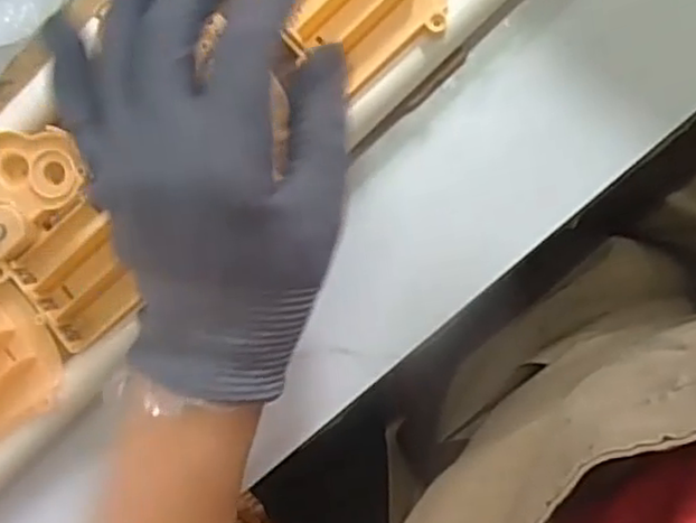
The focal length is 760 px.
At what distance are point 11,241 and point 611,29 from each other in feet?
0.912

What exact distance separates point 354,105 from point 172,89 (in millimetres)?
110

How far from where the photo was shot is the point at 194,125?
0.231 m

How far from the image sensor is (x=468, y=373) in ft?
1.484

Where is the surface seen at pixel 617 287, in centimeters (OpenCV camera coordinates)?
(14.7, 1.5, 44.3)

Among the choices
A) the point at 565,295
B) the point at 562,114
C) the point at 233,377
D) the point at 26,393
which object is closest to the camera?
the point at 233,377

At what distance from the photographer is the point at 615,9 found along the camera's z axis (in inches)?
14.04

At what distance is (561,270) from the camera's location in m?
0.469

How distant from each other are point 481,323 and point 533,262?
5.0 centimetres

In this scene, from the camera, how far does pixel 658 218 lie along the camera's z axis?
48.8 cm

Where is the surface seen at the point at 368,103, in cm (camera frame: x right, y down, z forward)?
(0.8, -6.6, 32.8)

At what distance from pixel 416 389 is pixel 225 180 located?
270mm

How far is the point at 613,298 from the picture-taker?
0.438 metres

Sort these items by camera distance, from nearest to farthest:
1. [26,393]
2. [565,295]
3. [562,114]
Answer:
[26,393] → [562,114] → [565,295]

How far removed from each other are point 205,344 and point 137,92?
0.084 m

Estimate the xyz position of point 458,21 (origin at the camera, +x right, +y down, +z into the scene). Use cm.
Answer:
(4.4, -9.8, 32.9)

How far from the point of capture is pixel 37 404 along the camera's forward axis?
0.325 metres

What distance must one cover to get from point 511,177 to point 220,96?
0.173 meters

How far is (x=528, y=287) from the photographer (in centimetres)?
47.1

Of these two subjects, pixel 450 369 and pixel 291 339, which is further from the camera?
pixel 450 369

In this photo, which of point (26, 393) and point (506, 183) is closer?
point (26, 393)

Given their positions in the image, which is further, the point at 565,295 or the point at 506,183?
the point at 565,295

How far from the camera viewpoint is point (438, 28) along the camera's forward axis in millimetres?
324
